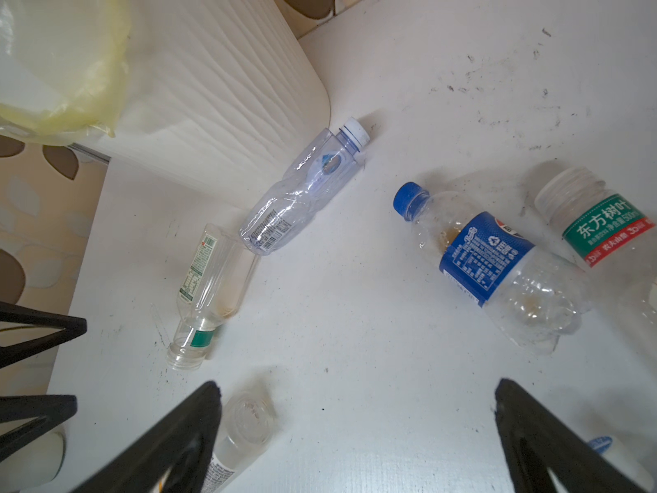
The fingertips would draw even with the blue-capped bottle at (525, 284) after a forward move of 85 millimeters.
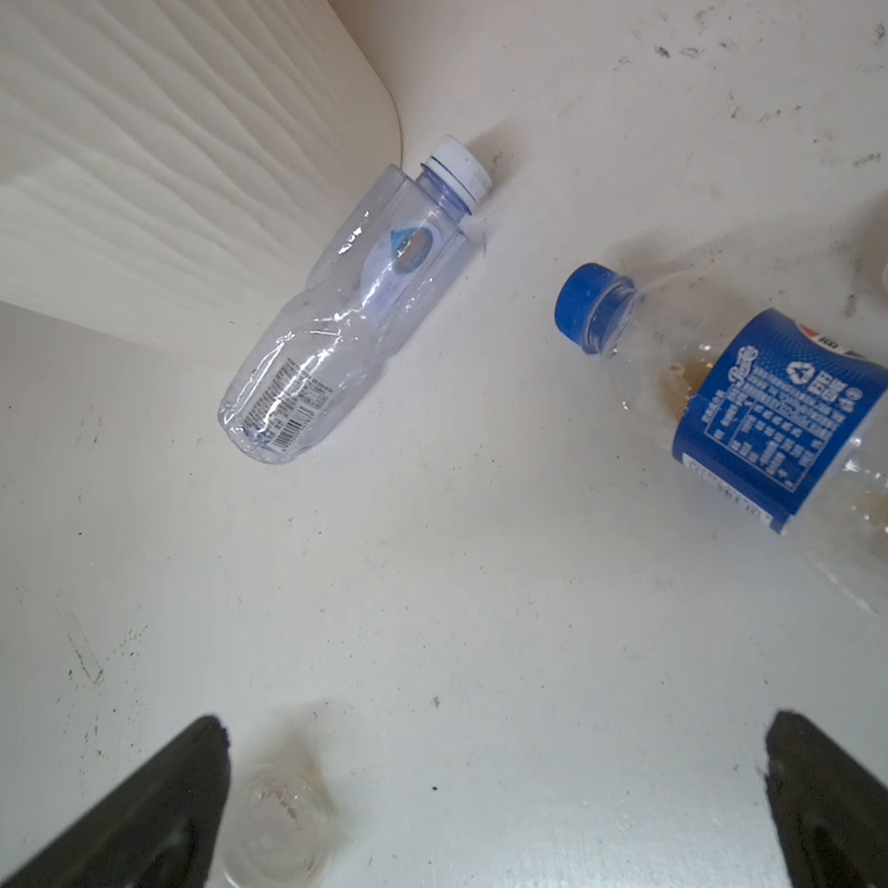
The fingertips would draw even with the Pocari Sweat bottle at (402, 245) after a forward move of 208 millimeters.
